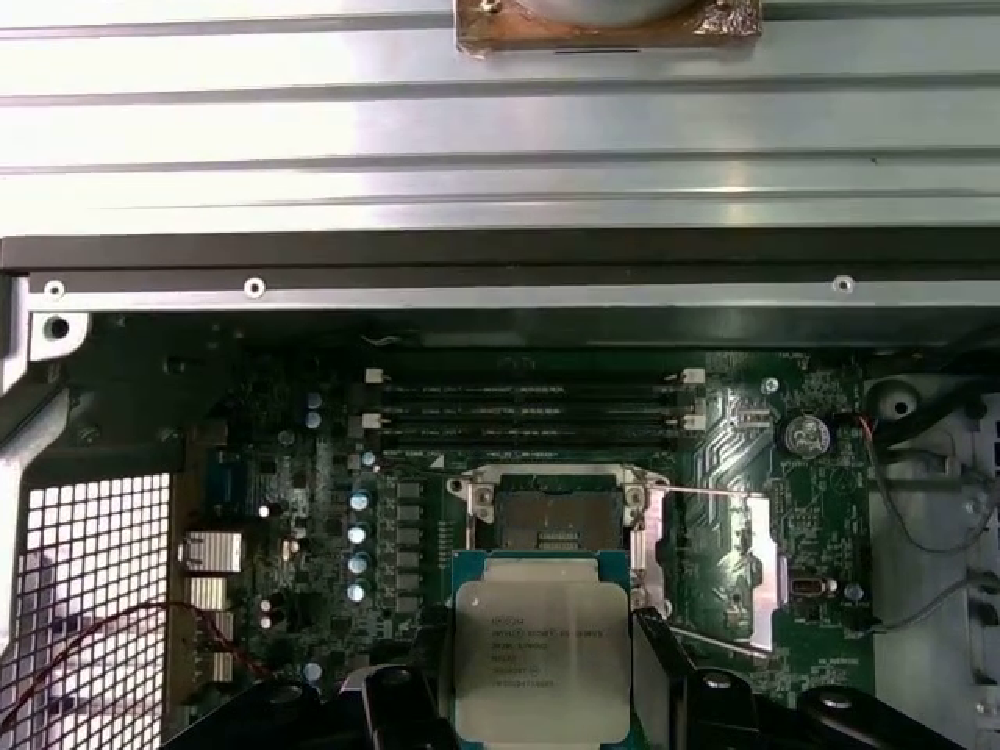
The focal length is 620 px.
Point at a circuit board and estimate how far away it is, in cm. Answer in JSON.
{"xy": [352, 444], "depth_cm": 29.2}
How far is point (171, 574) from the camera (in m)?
0.256
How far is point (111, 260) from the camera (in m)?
0.148
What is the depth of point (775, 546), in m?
0.228
